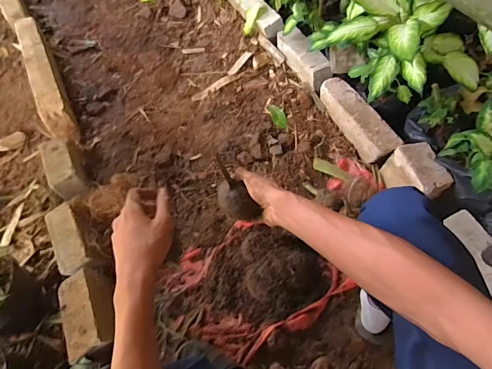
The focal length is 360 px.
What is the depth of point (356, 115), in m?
1.058
